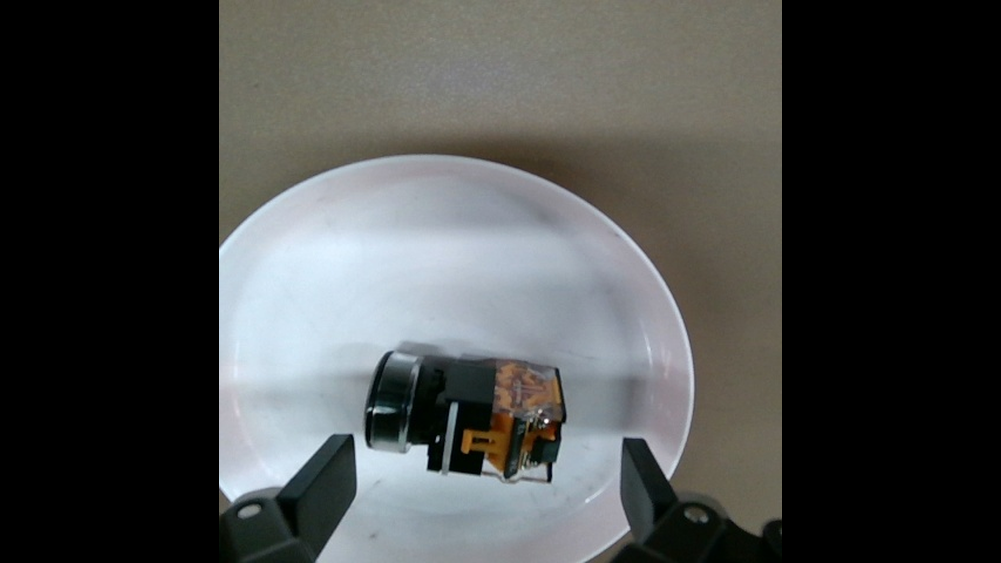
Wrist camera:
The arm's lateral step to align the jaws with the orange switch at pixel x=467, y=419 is 7 millimeters to the left.
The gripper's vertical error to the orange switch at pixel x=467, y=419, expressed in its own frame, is 17 millimeters up.
